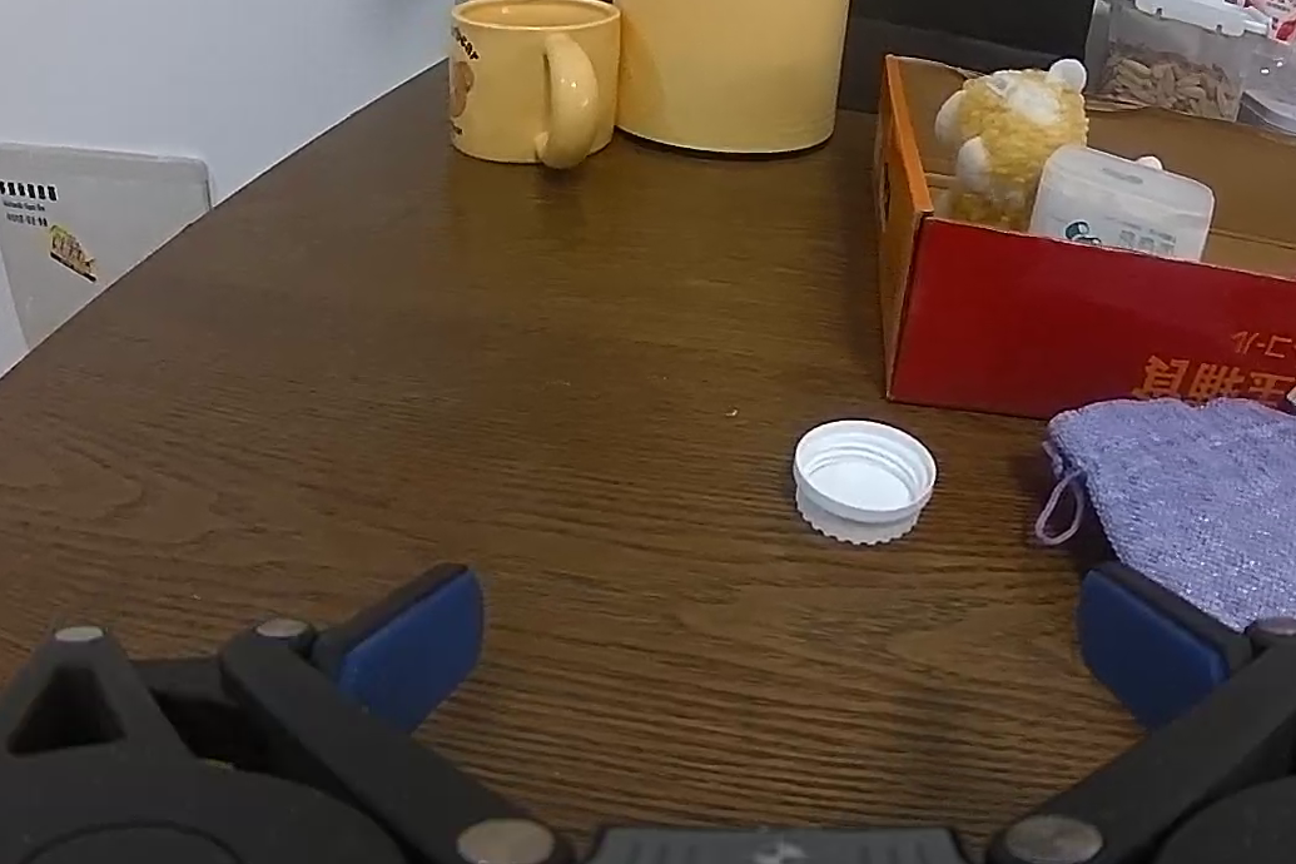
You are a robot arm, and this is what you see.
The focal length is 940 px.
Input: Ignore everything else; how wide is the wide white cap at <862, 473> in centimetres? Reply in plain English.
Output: Around 4.1 cm across.
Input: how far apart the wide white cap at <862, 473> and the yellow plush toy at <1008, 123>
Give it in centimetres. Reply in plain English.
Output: It comes to 15.6 cm.
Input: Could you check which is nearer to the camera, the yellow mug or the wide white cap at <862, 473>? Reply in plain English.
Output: The wide white cap is in front.
